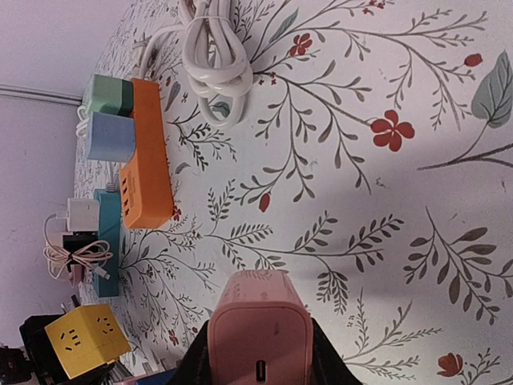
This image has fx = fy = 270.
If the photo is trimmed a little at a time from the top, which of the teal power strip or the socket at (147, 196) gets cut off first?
the socket

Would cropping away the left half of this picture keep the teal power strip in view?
no

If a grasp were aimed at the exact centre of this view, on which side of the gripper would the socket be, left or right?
left

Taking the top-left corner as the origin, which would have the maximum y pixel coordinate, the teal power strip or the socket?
the teal power strip

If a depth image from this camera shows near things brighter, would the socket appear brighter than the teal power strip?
yes

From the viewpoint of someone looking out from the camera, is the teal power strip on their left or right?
left

